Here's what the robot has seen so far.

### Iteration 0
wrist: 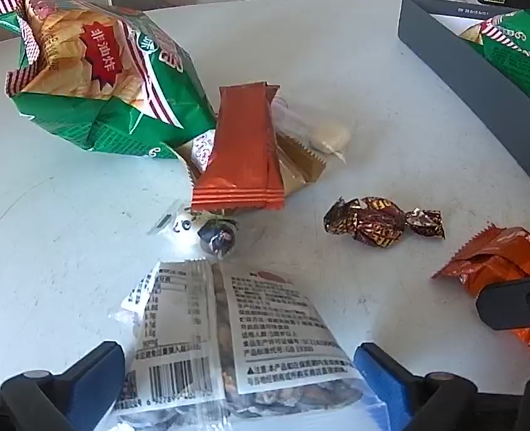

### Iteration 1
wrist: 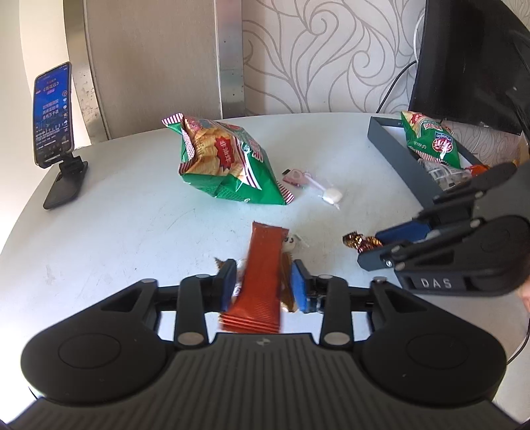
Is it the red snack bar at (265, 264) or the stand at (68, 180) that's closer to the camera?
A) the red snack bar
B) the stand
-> A
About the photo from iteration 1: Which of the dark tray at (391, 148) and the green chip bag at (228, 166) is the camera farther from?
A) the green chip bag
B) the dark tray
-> B
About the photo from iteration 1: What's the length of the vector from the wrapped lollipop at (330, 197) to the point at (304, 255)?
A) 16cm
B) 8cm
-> B
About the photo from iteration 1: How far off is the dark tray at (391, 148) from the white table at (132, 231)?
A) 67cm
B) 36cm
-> B
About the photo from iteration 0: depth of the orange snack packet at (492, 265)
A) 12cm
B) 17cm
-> B
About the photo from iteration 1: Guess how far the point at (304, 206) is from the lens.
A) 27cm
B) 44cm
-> A
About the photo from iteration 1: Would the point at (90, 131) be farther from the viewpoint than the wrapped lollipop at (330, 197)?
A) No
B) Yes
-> B
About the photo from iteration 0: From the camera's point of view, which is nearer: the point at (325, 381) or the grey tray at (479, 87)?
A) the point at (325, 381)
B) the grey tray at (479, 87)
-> A
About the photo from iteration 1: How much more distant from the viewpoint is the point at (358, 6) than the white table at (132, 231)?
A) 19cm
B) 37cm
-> A
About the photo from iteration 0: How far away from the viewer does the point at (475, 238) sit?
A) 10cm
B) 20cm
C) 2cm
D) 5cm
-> B
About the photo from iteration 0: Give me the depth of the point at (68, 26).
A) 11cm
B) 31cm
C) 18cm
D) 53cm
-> C
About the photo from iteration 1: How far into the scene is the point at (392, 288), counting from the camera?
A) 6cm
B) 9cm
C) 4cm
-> B
